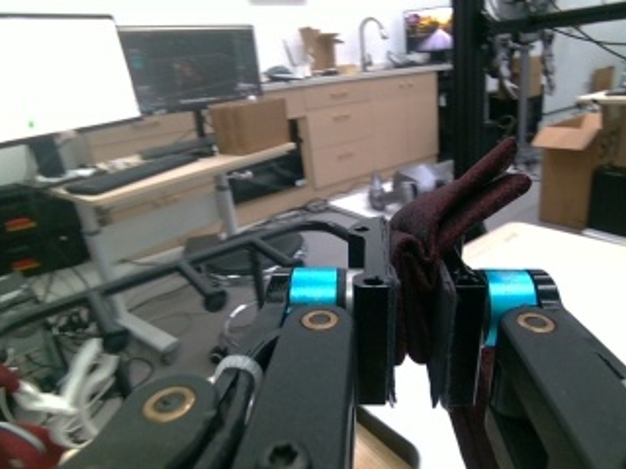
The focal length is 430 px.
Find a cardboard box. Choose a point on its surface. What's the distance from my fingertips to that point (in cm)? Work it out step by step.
Where the fingertips would meet: at (396, 262), depth ≈ 11.4 cm
Cardboard box: at (251, 129), depth ≈ 154.9 cm
Ahead = object depth - fingertip depth = 154.9 - 11.4 = 143.5 cm
Right of the fingertips ≈ -40.7 cm
Down from the fingertips ≈ -38.8 cm
Total distance = sqrt(ahead^2 + right^2 + down^2) = sqrt(143.5^2 + (-40.7)^2 + (-38.8)^2) = 154.1 cm
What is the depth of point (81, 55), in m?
1.36
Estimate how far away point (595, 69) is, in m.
4.05
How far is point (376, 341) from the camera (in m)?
0.08
